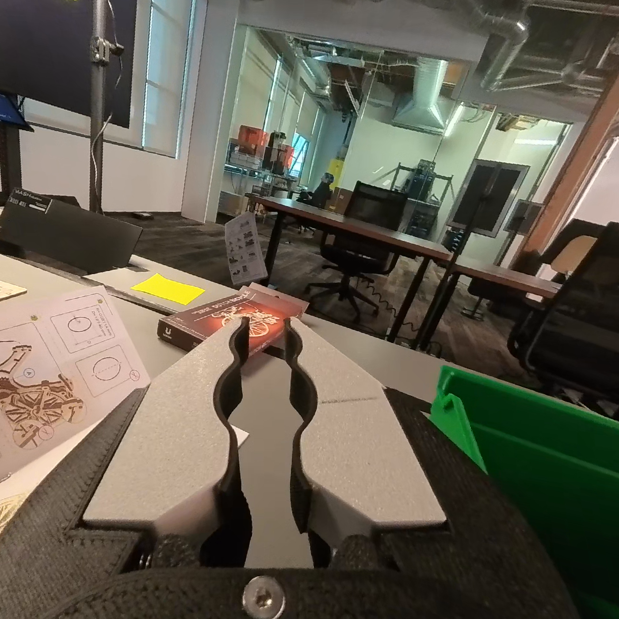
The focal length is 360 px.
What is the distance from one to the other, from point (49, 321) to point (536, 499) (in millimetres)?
311

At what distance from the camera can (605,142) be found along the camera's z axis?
18.518ft

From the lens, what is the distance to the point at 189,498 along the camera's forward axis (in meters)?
0.06

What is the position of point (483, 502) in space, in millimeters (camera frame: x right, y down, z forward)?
(32, 37, 67)

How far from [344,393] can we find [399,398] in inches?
0.55

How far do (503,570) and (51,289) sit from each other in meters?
0.46

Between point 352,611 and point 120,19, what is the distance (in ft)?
8.36

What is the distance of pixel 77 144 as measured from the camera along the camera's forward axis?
3266 mm

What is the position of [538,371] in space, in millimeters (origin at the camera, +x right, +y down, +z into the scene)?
(1041, 320, 1770)

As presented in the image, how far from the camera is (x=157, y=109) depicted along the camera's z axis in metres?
4.45

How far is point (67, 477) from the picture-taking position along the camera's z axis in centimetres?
6.3

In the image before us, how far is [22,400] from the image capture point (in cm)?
17.9

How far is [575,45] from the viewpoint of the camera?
4403mm

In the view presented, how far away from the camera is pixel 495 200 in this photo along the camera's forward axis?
1836 mm

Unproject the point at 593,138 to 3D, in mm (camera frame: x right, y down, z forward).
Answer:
(2836, -1652, 4293)

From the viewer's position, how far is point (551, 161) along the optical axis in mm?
5588
